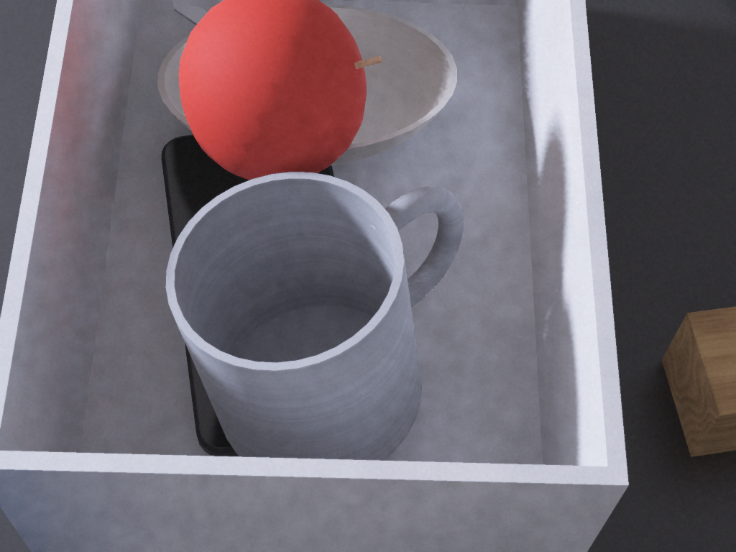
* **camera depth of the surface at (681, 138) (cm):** 59.7
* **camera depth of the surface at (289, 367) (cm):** 41.1
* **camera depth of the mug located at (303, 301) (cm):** 52.3
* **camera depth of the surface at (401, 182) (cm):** 57.6
